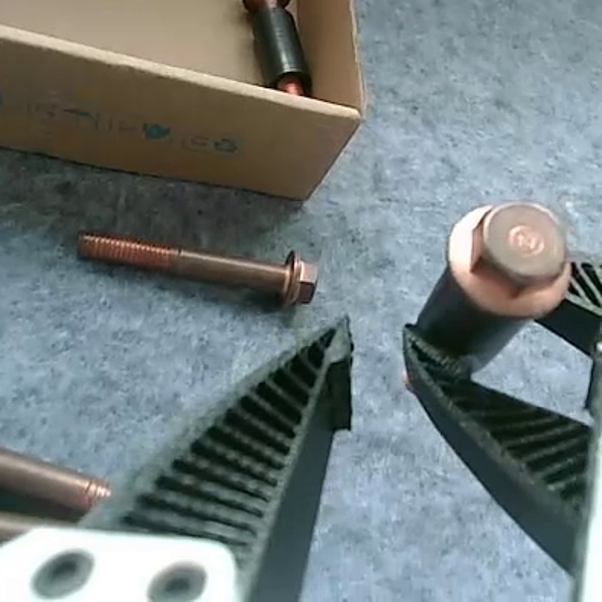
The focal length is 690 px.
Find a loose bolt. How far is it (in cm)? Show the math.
Pixel: (197, 264)
Edge pixels: (91, 260), (316, 280)
Size in pixels = √((316 - 91)² + (280 - 260)²) = 226 px
Physical size ≈ 7.0 cm
Depth = focal length · physical size / size in pixels = 690 · 7.0 / 226 = 21.4 cm
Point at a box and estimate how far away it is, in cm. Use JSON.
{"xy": [136, 122], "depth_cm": 21.4}
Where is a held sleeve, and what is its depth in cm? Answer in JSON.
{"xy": [462, 310], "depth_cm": 11.5}
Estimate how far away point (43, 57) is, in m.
0.19
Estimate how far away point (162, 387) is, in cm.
20.5
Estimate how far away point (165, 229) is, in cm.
23.0
